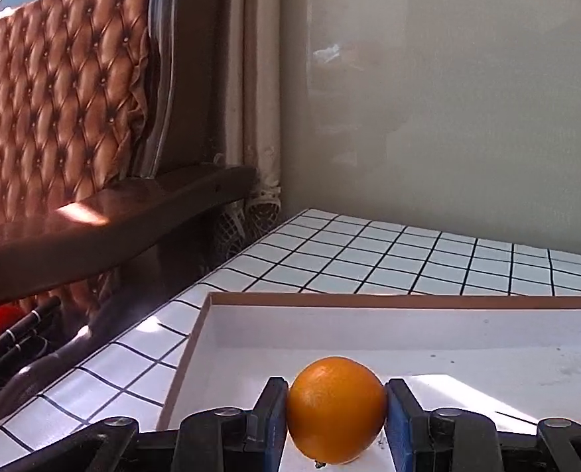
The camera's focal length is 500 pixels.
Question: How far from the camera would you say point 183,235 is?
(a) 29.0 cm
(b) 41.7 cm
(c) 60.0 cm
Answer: (c) 60.0 cm

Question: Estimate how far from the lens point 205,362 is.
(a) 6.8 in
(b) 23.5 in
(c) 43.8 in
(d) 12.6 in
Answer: (d) 12.6 in

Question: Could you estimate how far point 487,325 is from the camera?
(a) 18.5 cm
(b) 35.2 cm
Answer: (b) 35.2 cm

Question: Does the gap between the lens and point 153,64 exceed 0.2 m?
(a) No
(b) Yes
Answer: (b) Yes

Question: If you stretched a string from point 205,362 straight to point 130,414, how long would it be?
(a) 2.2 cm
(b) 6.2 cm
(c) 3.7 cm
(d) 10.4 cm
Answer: (b) 6.2 cm

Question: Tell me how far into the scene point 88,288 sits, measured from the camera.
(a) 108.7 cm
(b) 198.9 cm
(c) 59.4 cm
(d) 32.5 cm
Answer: (c) 59.4 cm

